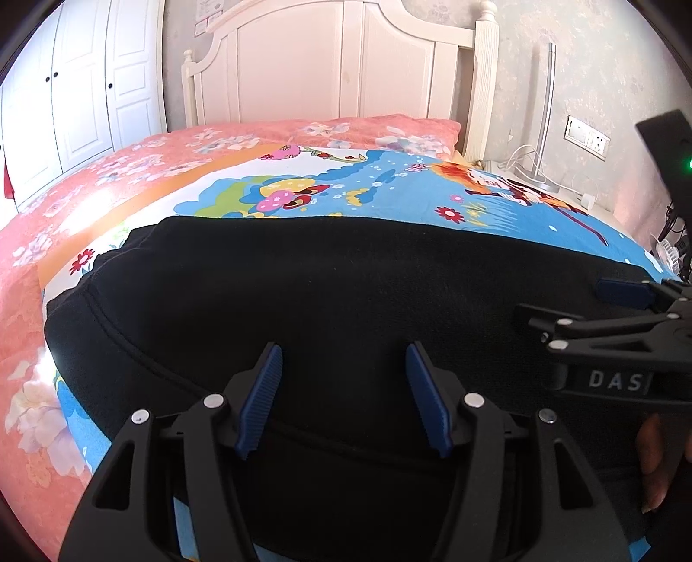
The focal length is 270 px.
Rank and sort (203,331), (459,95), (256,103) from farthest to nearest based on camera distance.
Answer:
(256,103), (459,95), (203,331)

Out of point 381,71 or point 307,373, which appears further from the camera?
point 381,71

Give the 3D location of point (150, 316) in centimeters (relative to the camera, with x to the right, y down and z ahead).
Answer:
(-11.2, 1.9, 12.3)

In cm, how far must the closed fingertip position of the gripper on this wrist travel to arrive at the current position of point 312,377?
2.7

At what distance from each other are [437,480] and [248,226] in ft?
0.617

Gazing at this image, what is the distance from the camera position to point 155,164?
595mm

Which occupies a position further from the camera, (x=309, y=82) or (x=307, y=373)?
(x=309, y=82)

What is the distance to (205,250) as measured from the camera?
6.45 inches

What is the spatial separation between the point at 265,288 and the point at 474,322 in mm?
112

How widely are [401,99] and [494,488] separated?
36.77 inches

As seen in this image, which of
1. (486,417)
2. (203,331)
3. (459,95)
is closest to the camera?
(486,417)

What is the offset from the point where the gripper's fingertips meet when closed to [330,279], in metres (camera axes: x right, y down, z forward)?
(-0.008, -0.037, 0.016)

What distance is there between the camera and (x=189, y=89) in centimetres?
101.4

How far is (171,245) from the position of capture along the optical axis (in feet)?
0.541

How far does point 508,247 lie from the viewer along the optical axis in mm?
168

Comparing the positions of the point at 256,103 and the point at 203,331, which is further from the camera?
the point at 256,103

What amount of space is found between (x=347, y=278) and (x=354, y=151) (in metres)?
0.446

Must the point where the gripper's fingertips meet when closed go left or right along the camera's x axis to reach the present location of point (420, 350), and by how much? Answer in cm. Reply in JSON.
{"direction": "right", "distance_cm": 3.0}

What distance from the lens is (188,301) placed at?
0.132 m

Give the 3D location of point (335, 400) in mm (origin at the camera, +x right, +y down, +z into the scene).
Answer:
(-4, 47, 101)

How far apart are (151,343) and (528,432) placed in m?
0.168

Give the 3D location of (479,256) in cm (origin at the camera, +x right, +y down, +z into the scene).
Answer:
(9.1, -1.9, 16.3)

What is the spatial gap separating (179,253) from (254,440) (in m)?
0.146

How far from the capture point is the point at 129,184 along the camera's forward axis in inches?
17.44

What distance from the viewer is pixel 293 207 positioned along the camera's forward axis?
0.289m

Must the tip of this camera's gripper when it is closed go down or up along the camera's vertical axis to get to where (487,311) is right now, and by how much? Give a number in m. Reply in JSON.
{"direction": "up", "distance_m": 0.020}

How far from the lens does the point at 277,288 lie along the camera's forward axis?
0.141m
